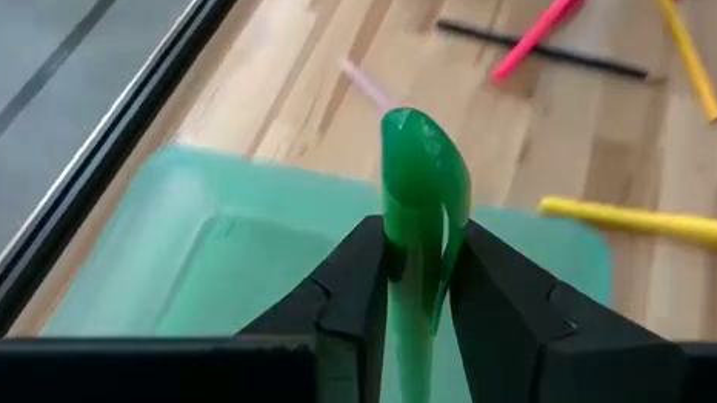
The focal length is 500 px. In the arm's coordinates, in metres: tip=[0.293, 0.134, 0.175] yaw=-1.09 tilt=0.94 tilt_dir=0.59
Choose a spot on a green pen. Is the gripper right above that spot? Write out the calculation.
Green pen: at (420, 182)
Going straight down, the gripper lands at: (426, 242)
Offset right in the image ~ 0.001 m
Offset up in the image ~ 0.000 m
Image right, in the arm's axes = (cos(yaw), sin(yaw)) = (cos(-1.09), sin(-1.09)) = (0.462, -0.887)
Image up, in the arm's axes = (-sin(yaw), cos(yaw)) = (0.887, 0.462)
Move = offset right * image right + offset up * image up = 0.001 * (0.462, -0.887) + 0.000 * (0.887, 0.462) = (0.000, -0.001) m
Goal = tip + move = (0.293, 0.134) + (0.000, -0.001) = (0.293, 0.133) m
Length of the move = sqrt(0.000**2 + (-0.001)**2) = 0.001 m
Lined up (within 0.02 m)? 0.001 < 0.02, so yes
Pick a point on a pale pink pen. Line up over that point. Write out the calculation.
Pale pink pen: at (365, 85)
Going straight down, the gripper lands at: (426, 242)
Offset right in the image ~ -0.049 m
Offset up in the image ~ 0.208 m
Image right, in the arm's axes = (cos(yaw), sin(yaw)) = (cos(-1.09), sin(-1.09)) = (0.462, -0.887)
Image up, in the arm's axes = (-sin(yaw), cos(yaw)) = (0.887, 0.462)
Move = offset right * image right + offset up * image up = -0.049 * (0.462, -0.887) + 0.208 * (0.887, 0.462) = (0.162, 0.140) m
Goal = tip + move = (0.293, 0.134) + (0.162, 0.140) = (0.455, 0.274) m
Length of the move = sqrt(0.162**2 + 0.140**2) = 0.214 m
Lined up before the move (within 0.02 m)? 0.214 >= 0.02, so no
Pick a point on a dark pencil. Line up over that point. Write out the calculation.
Dark pencil: at (543, 48)
Going straight down, the gripper lands at: (426, 242)
Offset right in the image ~ 0.086 m
Offset up in the image ~ 0.229 m
Image right, in the arm's axes = (cos(yaw), sin(yaw)) = (cos(-1.09), sin(-1.09)) = (0.462, -0.887)
Image up, in the arm's axes = (-sin(yaw), cos(yaw)) = (0.887, 0.462)
Move = offset right * image right + offset up * image up = 0.086 * (0.462, -0.887) + 0.229 * (0.887, 0.462) = (0.243, 0.030) m
Goal = tip + move = (0.293, 0.134) + (0.243, 0.030) = (0.536, 0.164) m
Length of the move = sqrt(0.243**2 + 0.030**2) = 0.245 m
Lined up before the move (within 0.02 m)? 0.245 >= 0.02, so no
